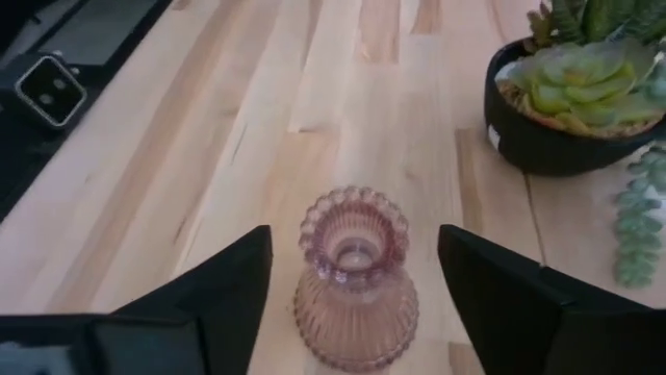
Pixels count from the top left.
What's the range from the camera to the potted plant near (577, 77)?
Options: 15 inches | 7 inches
7 inches
Relative to where the hand is now, is the potted plant near (577, 77) left or right?
Options: right | left
right
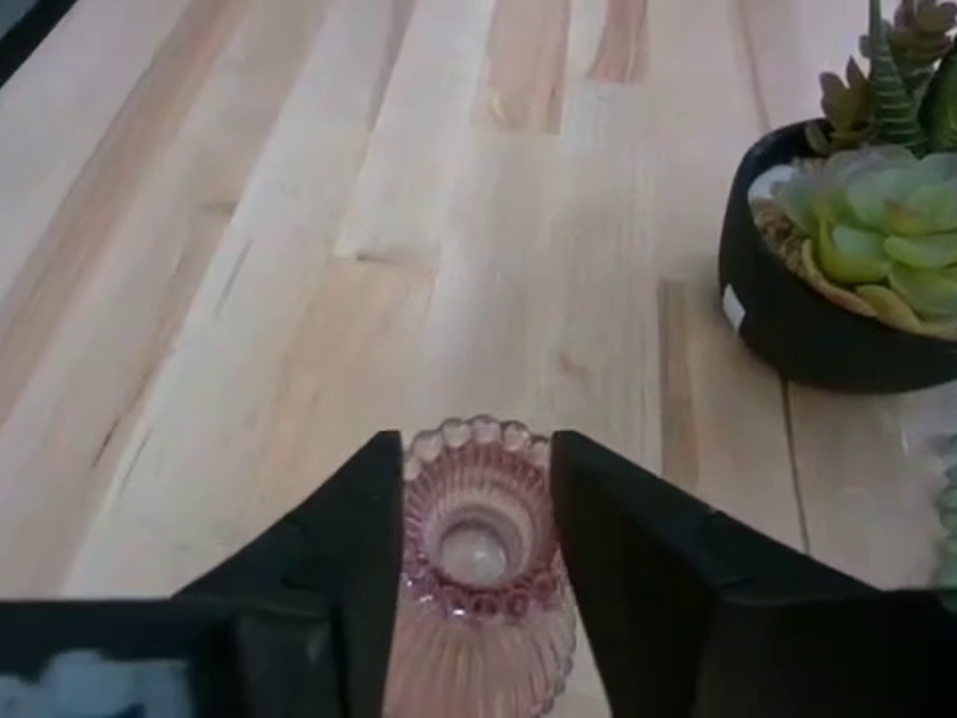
What's the range from the camera to the potted plant near (896, 238)?
Options: 3 inches | 7 inches | 5 inches
7 inches
Relative to where the hand is now, is the potted plant near (896, 238) left or right?
Options: left | right
right
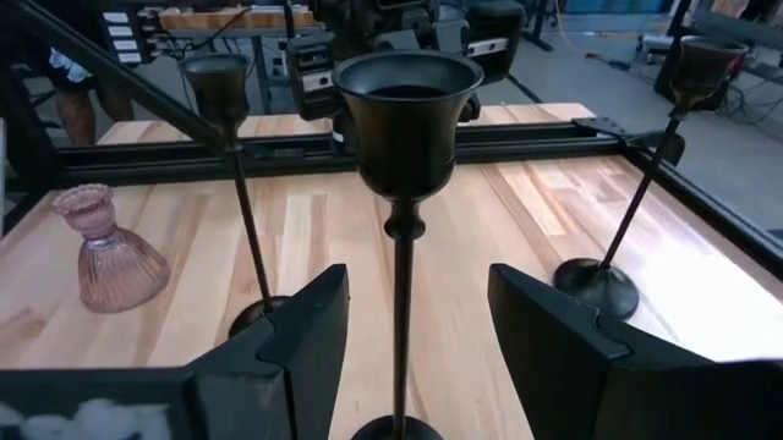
What's the range from the camera to the black candlestick near (406, 102)?
Options: 6 inches | 3 inches
3 inches
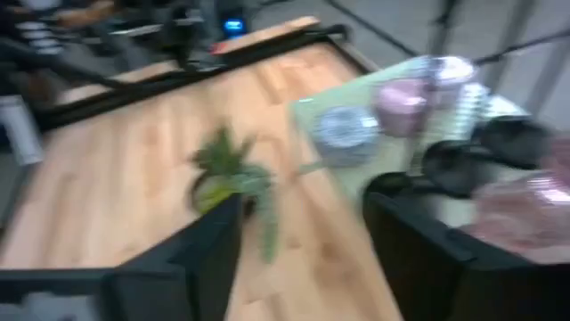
What's the range from the camera to the spiky green potted plant?
Options: 8 inches | 15 inches
15 inches
